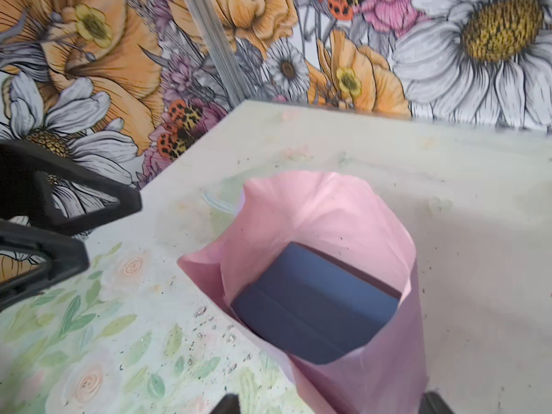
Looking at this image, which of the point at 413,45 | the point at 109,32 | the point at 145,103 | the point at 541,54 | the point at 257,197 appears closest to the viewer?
the point at 257,197

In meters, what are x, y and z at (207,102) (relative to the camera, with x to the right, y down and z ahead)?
(-0.169, -0.249, 0.872)

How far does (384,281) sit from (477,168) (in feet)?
1.038

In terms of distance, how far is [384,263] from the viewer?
0.213 metres

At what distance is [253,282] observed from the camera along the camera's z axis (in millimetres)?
252

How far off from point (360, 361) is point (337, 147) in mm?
492

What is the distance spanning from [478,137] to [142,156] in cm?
71.0

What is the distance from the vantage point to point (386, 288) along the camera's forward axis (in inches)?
8.34

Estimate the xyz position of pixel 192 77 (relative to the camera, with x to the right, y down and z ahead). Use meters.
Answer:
(-0.194, -0.292, 0.830)

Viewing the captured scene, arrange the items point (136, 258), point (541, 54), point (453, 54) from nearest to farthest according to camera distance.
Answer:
point (541, 54) < point (453, 54) < point (136, 258)

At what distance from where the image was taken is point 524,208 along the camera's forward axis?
0.346m

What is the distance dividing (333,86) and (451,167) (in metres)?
0.345

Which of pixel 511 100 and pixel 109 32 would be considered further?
pixel 109 32

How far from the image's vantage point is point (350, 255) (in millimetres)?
237

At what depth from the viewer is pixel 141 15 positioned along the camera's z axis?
0.731 metres

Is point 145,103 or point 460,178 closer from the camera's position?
point 460,178

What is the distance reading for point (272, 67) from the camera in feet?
2.586

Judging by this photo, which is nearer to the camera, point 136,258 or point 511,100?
point 511,100

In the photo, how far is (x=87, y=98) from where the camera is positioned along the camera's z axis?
0.699m

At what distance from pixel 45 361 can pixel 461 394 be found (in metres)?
0.558

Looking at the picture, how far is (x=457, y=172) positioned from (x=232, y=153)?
45.8 centimetres

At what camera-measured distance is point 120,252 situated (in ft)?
1.983

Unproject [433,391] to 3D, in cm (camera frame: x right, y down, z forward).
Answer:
(15.1, 16.7, 26.0)
